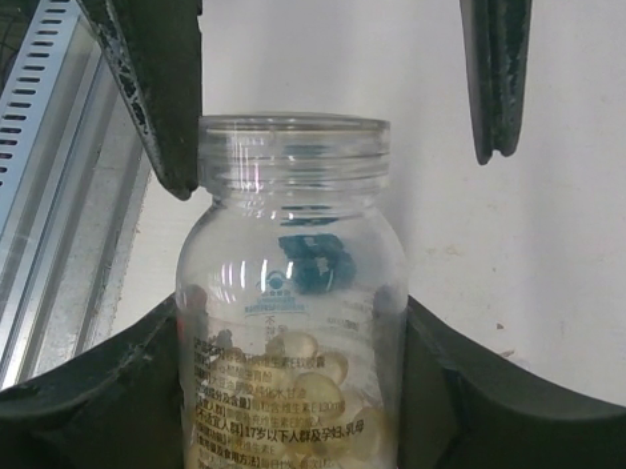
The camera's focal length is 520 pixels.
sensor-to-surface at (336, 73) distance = 37.6 centimeters
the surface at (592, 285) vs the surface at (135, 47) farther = the surface at (592, 285)
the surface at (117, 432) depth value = 7.6 centimeters
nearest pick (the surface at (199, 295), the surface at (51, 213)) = the surface at (199, 295)
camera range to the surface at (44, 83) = 38.0 centimeters
